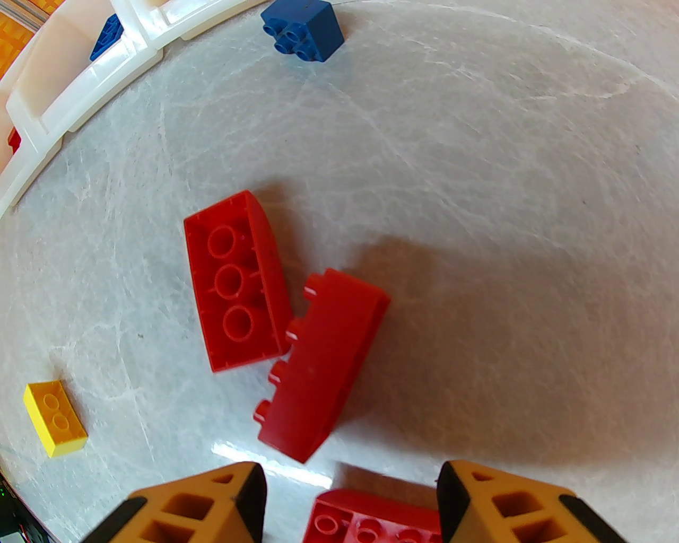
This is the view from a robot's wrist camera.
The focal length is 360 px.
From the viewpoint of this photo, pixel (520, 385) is 5 in away.
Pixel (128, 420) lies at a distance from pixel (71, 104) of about 8 in.
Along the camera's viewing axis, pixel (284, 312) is 5 in out.
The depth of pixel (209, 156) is 6 in.
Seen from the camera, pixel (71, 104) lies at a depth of 6 in.
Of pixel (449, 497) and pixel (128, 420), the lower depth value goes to pixel (449, 497).
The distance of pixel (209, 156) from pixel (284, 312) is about 4 in.
